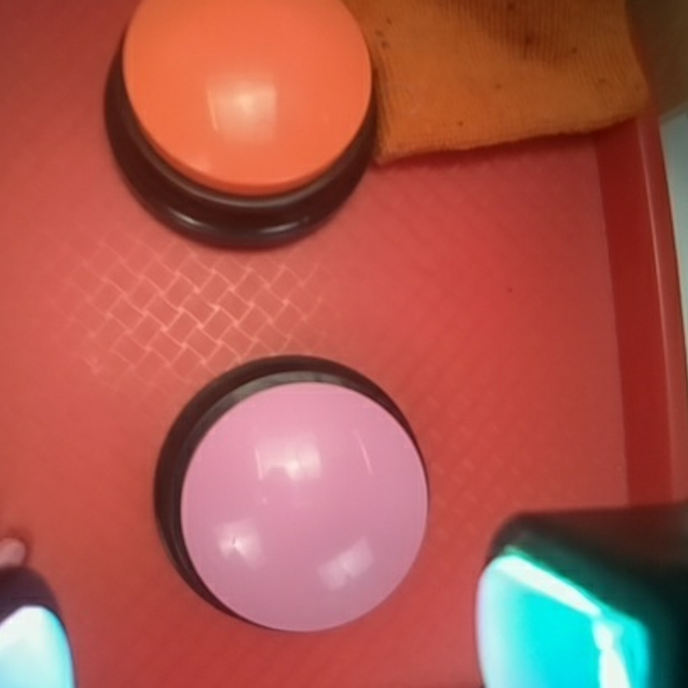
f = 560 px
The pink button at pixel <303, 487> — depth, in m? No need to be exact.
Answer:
0.15
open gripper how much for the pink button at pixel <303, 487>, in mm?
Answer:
69
